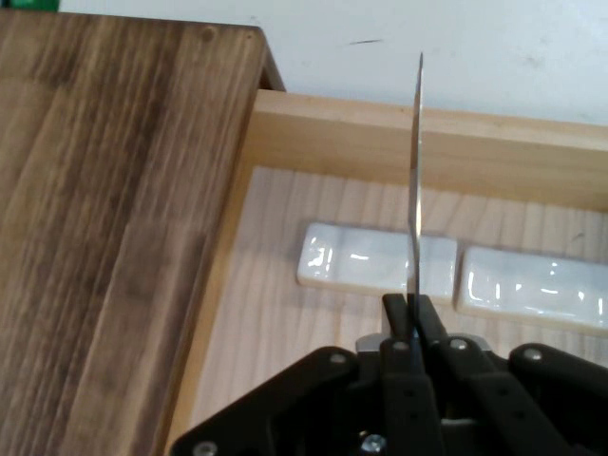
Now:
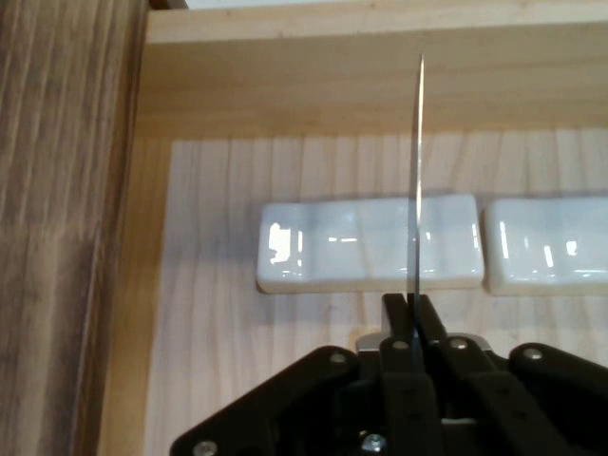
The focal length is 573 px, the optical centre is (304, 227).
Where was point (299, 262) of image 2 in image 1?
[327, 267]
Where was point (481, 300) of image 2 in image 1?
[449, 315]
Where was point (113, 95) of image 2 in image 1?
[230, 146]
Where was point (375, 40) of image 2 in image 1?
[400, 132]
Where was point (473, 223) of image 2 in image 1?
[452, 260]
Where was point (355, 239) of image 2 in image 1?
[369, 258]
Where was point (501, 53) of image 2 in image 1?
[483, 152]
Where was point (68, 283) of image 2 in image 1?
[189, 257]
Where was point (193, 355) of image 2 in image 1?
[244, 319]
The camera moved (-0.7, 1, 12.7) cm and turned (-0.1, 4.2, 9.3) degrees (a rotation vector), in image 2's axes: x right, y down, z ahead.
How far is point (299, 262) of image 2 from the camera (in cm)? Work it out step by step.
In image 1: (327, 267)
Lens distortion: small
Corrected for the turn = (327, 267) rotated by (0.1, -4.2, -9.3) degrees = (291, 265)
Shift in x = 291 − 299 = -8 px, too small to triangulate
Estimated depth ≈ 29.5 cm
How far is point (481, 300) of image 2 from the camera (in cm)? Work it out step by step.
In image 1: (449, 315)
Lens distortion: small
Corrected for the turn = (449, 315) rotated by (0.1, -4.2, -9.3) degrees = (417, 292)
Shift in x = 417 − 481 = -64 px
Pixels from centre = 417 − 304 = 113 px
Depth = (focal length × move right − pixels from centre × move ahead) ÷ shift = (573 × (-0.7) − 113 × 12.7) ÷ (-64) = (-401.1 − 1435.1) ÷ (-64) = -1836.2 ÷ (-64) = 28.7 cm
